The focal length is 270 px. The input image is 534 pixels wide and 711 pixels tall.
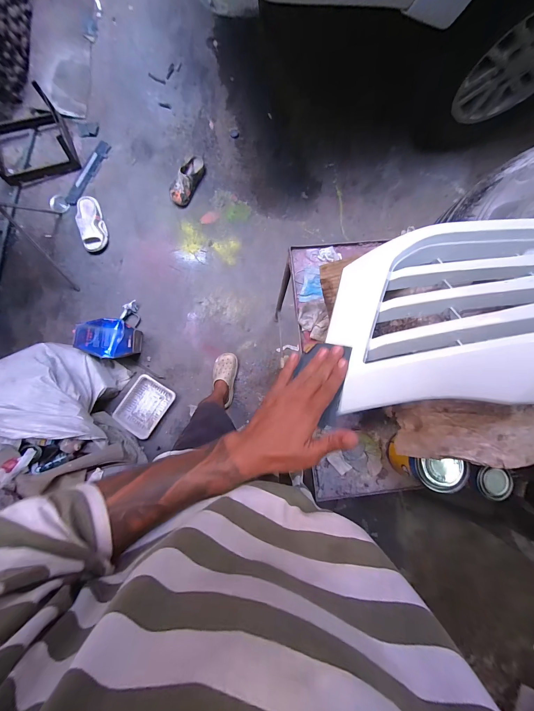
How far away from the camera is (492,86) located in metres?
1.170

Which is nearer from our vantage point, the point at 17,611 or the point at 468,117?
the point at 17,611

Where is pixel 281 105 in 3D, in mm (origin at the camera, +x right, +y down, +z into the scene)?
(78, -1347, 1476)

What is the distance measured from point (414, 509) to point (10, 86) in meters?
2.886

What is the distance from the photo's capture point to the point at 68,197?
4.452ft

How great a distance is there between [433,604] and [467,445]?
4.709 ft

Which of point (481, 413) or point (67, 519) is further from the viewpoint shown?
point (481, 413)

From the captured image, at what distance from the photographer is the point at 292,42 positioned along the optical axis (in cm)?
136.6

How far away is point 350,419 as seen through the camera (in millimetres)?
667

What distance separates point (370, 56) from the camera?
132.9 cm

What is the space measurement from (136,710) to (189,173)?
5.491ft

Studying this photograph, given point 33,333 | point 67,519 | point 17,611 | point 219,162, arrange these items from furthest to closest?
point 219,162 > point 33,333 > point 67,519 > point 17,611

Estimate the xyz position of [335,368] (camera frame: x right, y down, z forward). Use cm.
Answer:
(8.9, 1.8, 35.8)

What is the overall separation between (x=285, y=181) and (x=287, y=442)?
1.543m

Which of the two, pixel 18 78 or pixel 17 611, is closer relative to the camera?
pixel 17 611

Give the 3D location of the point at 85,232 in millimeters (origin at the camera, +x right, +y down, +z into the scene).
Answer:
(-859, -583, 1301)

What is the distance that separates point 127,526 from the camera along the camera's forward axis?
272 mm

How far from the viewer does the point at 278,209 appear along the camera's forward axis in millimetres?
1425

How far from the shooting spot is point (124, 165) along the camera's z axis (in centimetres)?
139.3

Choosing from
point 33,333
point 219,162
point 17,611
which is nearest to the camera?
point 17,611

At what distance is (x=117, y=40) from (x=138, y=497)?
2.290 meters

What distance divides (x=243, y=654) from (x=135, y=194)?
1.728 metres

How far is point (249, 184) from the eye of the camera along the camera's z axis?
57.28 inches
